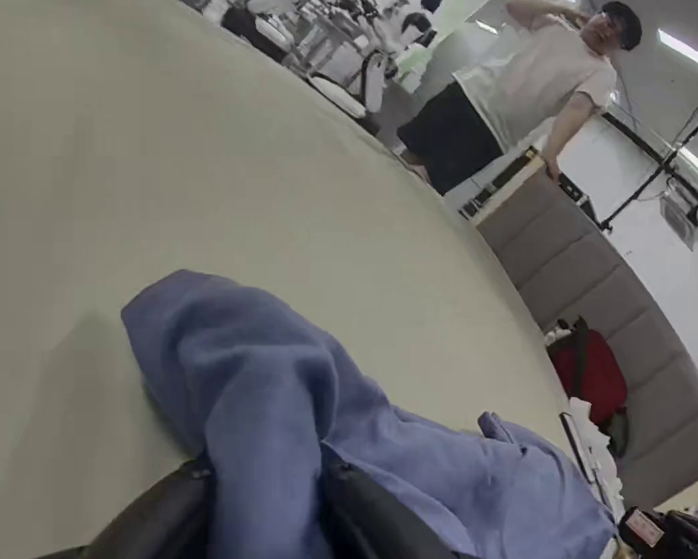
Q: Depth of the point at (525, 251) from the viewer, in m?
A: 1.248
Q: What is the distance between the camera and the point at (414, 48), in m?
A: 2.684
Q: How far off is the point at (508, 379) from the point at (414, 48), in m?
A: 2.924
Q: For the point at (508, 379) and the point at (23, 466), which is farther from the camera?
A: point at (508, 379)
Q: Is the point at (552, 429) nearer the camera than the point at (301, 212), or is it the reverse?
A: point at (301, 212)
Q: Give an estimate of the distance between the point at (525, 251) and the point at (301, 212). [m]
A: 1.118
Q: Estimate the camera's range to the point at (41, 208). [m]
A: 0.134
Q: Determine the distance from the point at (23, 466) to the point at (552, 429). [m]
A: 0.705
